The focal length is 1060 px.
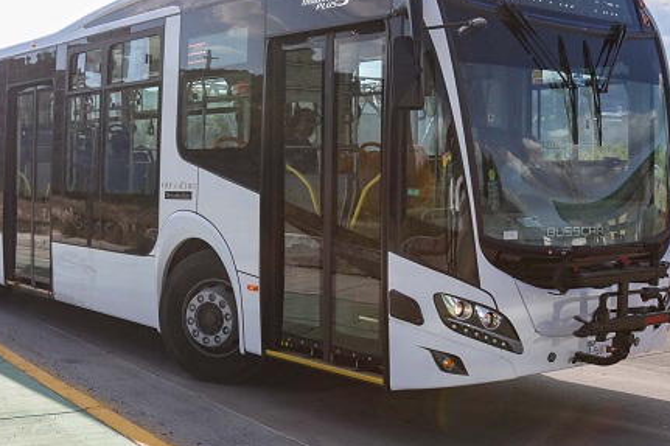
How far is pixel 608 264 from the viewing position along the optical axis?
6.72m

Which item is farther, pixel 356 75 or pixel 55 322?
pixel 55 322

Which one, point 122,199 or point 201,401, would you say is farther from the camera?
point 122,199

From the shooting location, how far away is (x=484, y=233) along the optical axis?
6225 mm

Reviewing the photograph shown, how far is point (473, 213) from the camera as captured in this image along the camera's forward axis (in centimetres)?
623

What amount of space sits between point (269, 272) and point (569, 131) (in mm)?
2312

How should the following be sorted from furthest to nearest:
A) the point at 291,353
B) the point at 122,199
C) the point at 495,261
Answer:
the point at 122,199, the point at 291,353, the point at 495,261

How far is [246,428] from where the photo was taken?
23.1 ft

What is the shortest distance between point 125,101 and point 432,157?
13.5 feet

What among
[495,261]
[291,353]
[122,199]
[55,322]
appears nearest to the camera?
[495,261]

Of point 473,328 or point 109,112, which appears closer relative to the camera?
point 473,328

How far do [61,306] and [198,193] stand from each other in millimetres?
5454

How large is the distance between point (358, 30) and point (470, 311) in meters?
2.00

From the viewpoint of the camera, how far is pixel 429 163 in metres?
6.41

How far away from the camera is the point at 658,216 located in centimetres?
721

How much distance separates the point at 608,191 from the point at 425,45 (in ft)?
5.20

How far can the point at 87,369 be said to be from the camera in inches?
352

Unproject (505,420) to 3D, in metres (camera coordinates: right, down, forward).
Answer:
(1.18, 1.36, 7.47)

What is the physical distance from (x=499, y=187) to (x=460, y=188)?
0.84ft

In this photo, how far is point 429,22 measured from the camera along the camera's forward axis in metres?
6.45

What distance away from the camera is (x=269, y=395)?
8.09 m

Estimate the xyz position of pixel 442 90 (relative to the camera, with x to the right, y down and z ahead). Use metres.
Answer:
(0.64, -0.79, 6.35)

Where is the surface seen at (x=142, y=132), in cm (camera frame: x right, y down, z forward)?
(-168, -79, 921)
